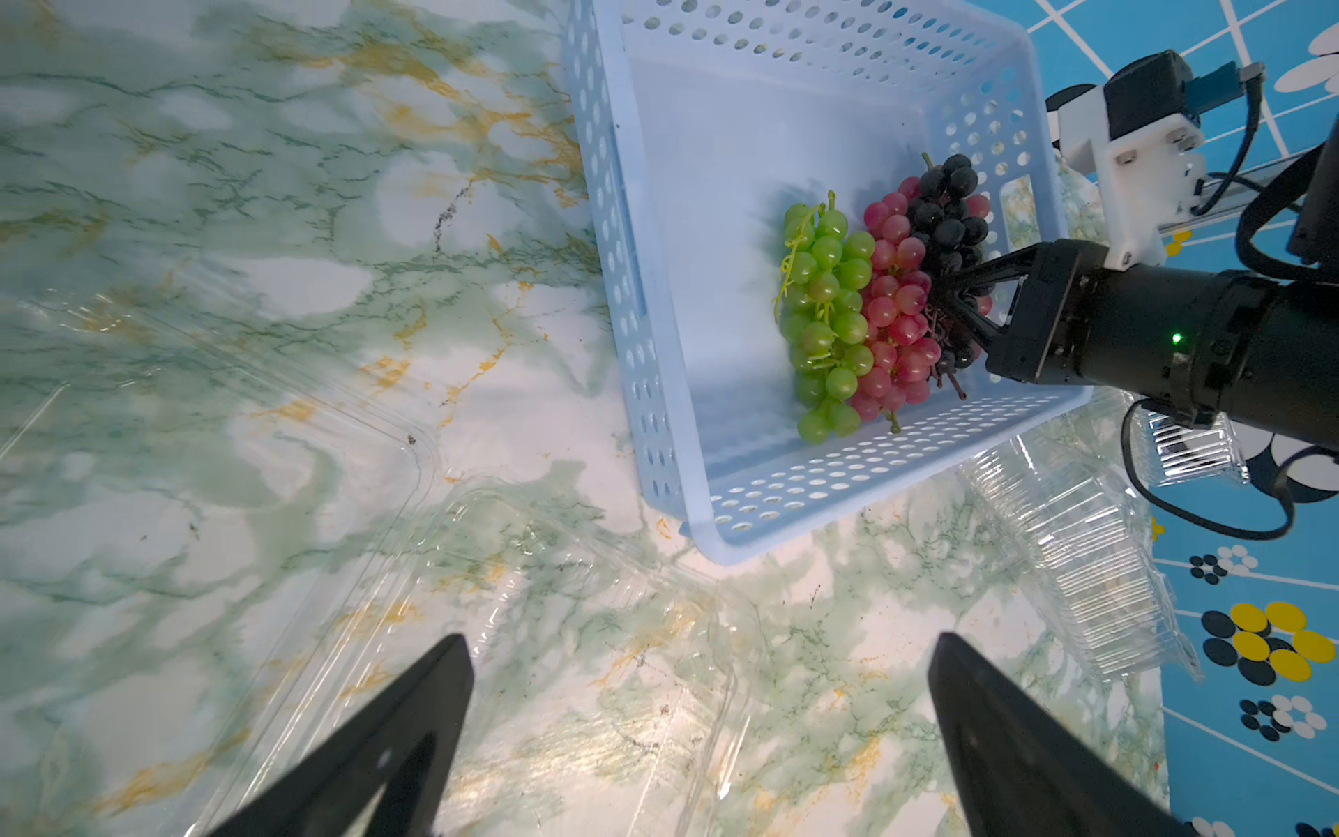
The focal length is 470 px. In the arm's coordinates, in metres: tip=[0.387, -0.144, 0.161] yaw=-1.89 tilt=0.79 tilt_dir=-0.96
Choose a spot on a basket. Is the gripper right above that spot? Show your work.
Basket: pixel (741, 106)
Going straight down, the gripper lands at: (528, 549)
Gap right in the image ~ 0.118 m
Gap up in the image ~ 0.249 m
Image right, in the arm's axes = (cos(yaw), sin(yaw)) = (cos(-1.89), sin(-1.89)) = (-0.314, -0.949)
Image up, in the arm's axes = (-sin(yaw), cos(yaw)) = (0.949, -0.314)
Move = gap right * image right + gap up * image up = 0.118 * (-0.314, -0.949) + 0.249 * (0.949, -0.314) = (0.199, -0.190) m
Target = tip + move = (0.387, -0.144) + (0.199, -0.190) = (0.586, -0.334) m
Length of the move = sqrt(0.199**2 + (-0.190)**2) = 0.275 m
Lined up (within 0.02 m)? 0.275 >= 0.02, so no
